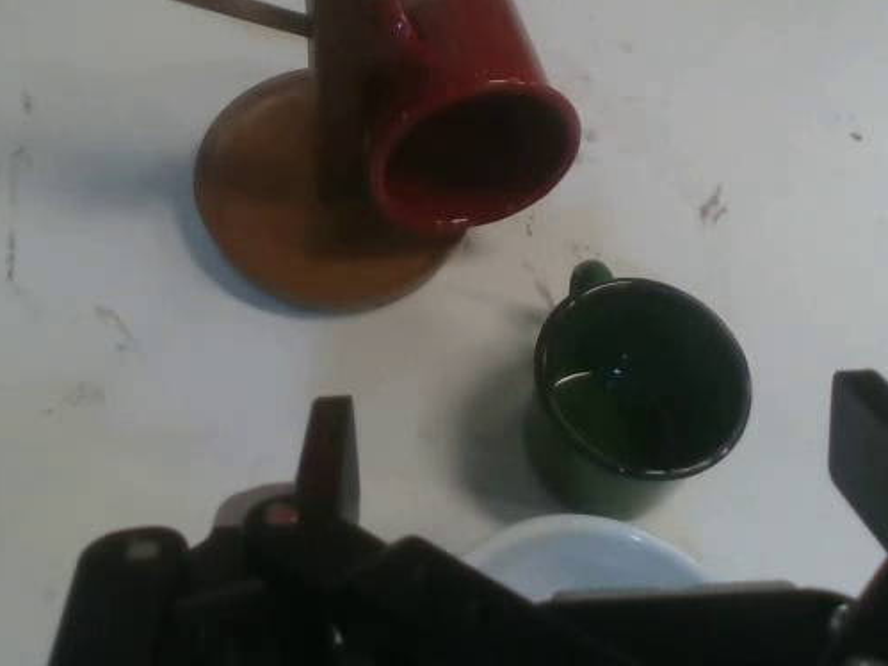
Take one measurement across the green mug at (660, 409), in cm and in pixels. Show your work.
Real size ≈ 8.5 cm
Edges: (533, 367), (739, 436)
Size in the image = √((739 − 533)² + (436 − 367)²) = 217 px
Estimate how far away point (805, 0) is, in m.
0.674
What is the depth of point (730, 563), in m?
0.484
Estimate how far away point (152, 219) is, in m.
0.556
